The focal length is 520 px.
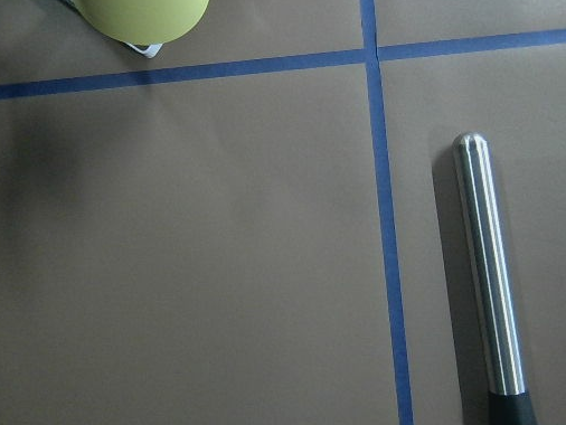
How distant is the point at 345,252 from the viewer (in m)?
0.359

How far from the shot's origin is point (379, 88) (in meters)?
0.355

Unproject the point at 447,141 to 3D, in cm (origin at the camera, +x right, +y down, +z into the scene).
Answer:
(11.4, -4.9, 35.4)

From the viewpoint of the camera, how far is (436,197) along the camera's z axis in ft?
1.165

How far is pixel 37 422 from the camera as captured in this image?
371 mm

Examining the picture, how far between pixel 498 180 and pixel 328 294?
14.1 centimetres

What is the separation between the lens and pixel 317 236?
36.0 cm

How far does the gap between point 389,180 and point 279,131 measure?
0.084m

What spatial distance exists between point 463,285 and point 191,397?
20.3 cm

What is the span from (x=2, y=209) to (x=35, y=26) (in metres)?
0.129

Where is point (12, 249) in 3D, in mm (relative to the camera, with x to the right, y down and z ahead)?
(-187, 26, 368)

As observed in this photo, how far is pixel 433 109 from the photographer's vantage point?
1.160 ft

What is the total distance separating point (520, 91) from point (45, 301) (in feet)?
1.178

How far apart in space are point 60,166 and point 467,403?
325 mm

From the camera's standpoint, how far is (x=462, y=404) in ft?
1.176

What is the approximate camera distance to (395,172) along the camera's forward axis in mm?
356

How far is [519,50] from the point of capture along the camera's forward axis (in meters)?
0.349

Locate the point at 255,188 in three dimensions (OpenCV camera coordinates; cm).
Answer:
(-1.9, -1.7, 36.0)
